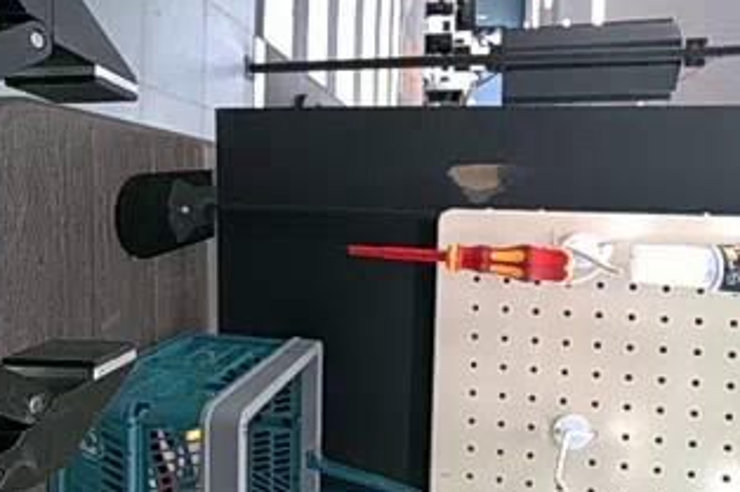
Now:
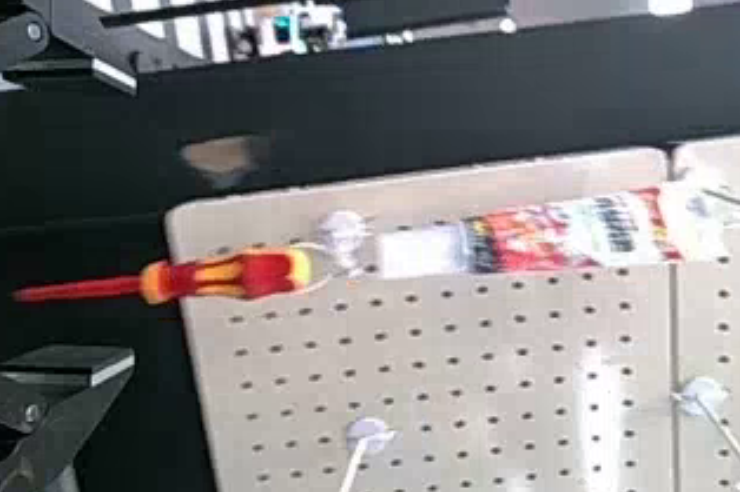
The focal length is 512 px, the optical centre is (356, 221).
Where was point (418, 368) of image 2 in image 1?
[627, 380]
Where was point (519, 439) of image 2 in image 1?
[714, 467]
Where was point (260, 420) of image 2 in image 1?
[478, 397]
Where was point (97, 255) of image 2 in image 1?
[369, 239]
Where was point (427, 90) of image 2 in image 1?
[664, 147]
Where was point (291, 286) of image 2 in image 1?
[563, 275]
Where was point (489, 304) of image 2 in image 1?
[701, 335]
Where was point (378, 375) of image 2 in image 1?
[590, 378]
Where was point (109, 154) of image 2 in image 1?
[393, 164]
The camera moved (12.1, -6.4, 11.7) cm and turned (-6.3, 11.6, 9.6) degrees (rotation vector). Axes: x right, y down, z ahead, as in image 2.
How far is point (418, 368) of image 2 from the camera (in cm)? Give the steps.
Match in image 1: (627, 380)
Lens distortion: small
Without the rotation = (627, 380) rotated by (6.3, -11.6, -9.6) degrees = (517, 276)
Shift in x = 517 - 418 = 99 px
Pixels from centre = 517 - 356 = 161 px
Depth = (focal length * move right - pixels from centre * move ahead) / shift = (512 * 12.1 - 161 * 11.7) / 99 = (6195.2 - 1883.7) / 99 = 4311.5 / 99 = 43.6 cm
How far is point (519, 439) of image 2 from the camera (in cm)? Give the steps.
Match in image 1: (714, 467)
Lens distortion: small
Without the rotation = (714, 467) rotated by (6.3, -11.6, -9.6) degrees = (593, 333)
Shift in y = 333 - 439 = -106 px
Pixels from centre = 333 - 221 = 112 px
Depth = (focal length * move down - pixels from centre * move ahead) / shift = (512 * (-6.4) - 112 * 11.7) / (-106) = (-3276.8 - 1310.4) / (-106) = -4587.2 / (-106) = 43.3 cm
